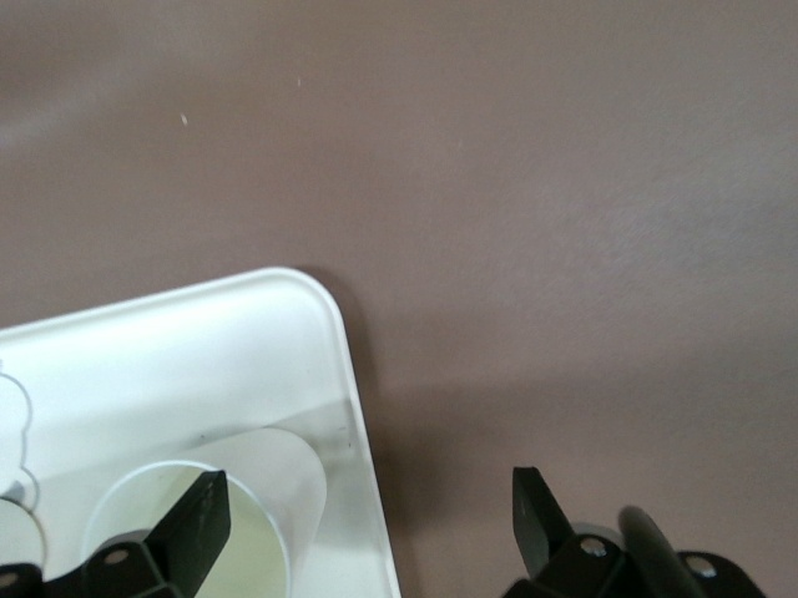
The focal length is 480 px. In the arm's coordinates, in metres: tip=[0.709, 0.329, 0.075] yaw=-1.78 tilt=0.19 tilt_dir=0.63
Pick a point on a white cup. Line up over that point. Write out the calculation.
White cup: at (276, 472)
Where the gripper would land: (400, 424)
Error right in the picture ≈ -0.045 m
Error up in the picture ≈ -0.010 m
Picture right, in the arm's axes = (cos(yaw), sin(yaw)) = (cos(-1.78), sin(-1.78)) = (-0.208, -0.978)
Picture up, in the arm's axes = (-sin(yaw), cos(yaw)) = (0.978, -0.208)
Move = error right × picture right + error up × picture up = -0.045 × (-0.208, -0.978) + (-0.010) × (0.978, -0.208) = (0.000, 0.046) m
New position = tip + move = (0.709, 0.329) + (0.000, 0.046) = (0.709, 0.375) m
Length of the move = √(0.000² + 0.046²) = 0.046 m
Lined up before the move (within 0.02 m)? 0.046 ≥ 0.02, so no
